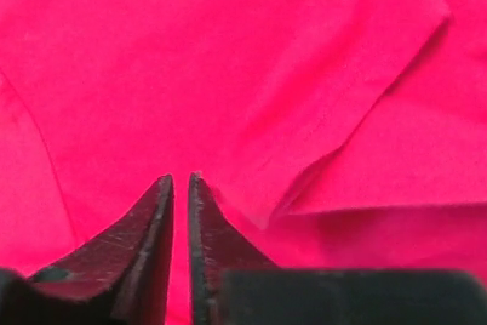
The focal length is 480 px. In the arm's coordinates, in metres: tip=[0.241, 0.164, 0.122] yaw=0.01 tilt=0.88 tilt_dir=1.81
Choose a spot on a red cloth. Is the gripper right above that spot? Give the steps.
Red cloth: pixel (327, 26)
Where the gripper would land: (242, 160)
Error right in the picture ≈ 0.043 m
Error up in the picture ≈ 0.069 m
Picture right, in the arm's axes = (cos(yaw), sin(yaw)) = (cos(0.01), sin(0.01)) = (1.000, 0.010)
Picture up, in the arm's axes = (-sin(yaw), cos(yaw)) = (-0.010, 1.000)
Move = error right × picture right + error up × picture up = 0.043 × (1.000, 0.010) + 0.069 × (-0.010, 1.000) = (0.042, 0.069) m
Goal = tip + move = (0.241, 0.164) + (0.042, 0.069) = (0.283, 0.233) m
Length of the move = √(0.042² + 0.069²) = 0.081 m
Lined up (within 0.02 m)? 0.081 ≥ 0.02, so no
